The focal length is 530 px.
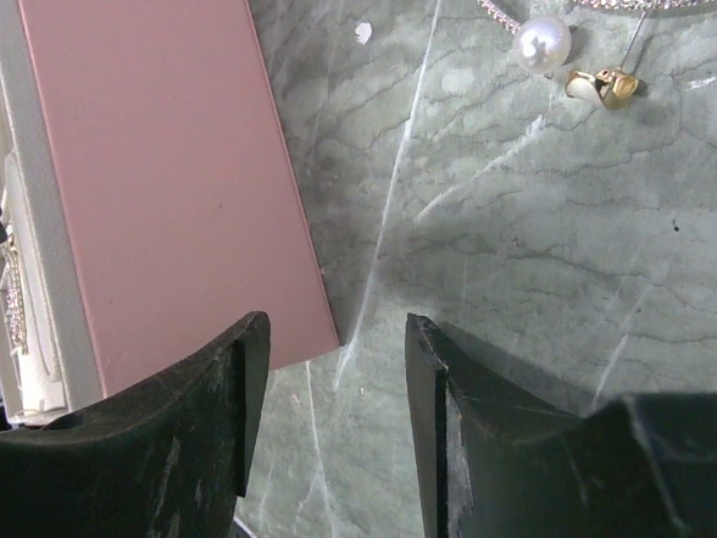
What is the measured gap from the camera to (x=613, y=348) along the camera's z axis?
11.3 cm

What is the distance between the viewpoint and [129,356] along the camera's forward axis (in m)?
0.145

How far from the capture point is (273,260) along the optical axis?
0.178 m

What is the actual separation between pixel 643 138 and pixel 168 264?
12.6 centimetres

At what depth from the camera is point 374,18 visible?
0.151 m

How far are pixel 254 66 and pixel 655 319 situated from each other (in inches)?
6.10

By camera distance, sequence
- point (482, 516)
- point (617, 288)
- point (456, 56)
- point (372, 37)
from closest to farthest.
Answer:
point (482, 516), point (617, 288), point (456, 56), point (372, 37)

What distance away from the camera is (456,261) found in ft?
0.466

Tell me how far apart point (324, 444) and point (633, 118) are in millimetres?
157

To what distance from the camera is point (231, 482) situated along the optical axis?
10.7cm

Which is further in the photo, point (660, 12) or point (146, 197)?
point (146, 197)

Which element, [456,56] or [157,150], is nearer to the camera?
[456,56]

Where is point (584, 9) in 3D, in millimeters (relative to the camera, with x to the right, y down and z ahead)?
(46, -53, 106)

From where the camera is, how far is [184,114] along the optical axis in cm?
17.0

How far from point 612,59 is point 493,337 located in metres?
0.069

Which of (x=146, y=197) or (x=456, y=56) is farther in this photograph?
(x=146, y=197)

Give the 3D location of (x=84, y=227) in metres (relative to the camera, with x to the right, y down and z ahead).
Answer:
(-0.076, -0.011, 0.145)

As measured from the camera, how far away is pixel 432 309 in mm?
150

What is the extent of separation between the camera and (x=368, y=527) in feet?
0.630

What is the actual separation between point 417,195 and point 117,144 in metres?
0.089

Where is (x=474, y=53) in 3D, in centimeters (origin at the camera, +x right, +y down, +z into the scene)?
(2.8, -5.2, 12.7)

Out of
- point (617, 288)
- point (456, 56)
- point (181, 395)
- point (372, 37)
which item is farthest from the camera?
point (372, 37)

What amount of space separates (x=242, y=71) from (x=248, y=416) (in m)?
0.124
